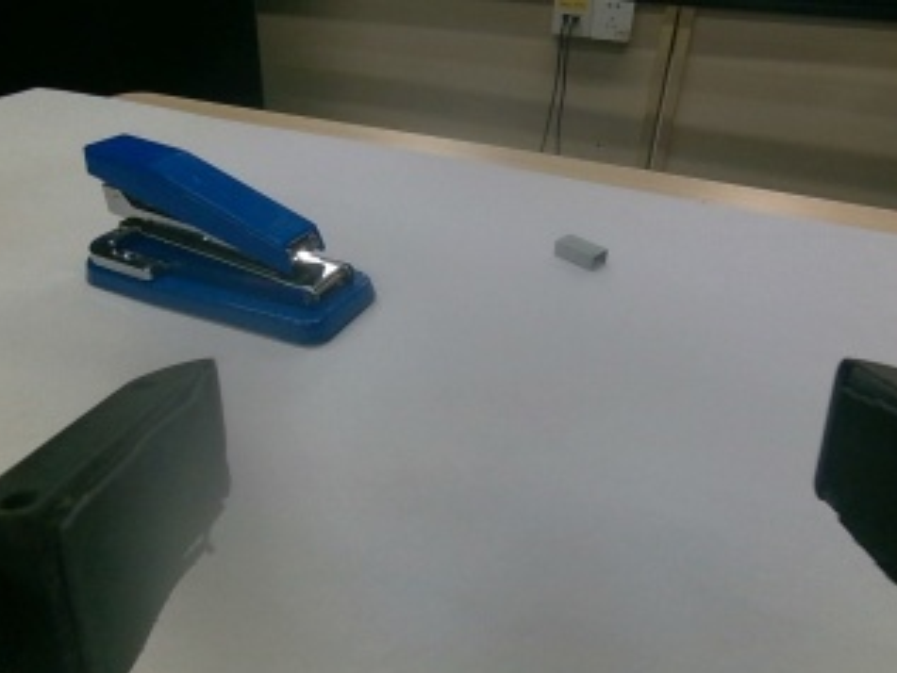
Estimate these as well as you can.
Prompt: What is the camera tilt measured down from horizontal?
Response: 35°

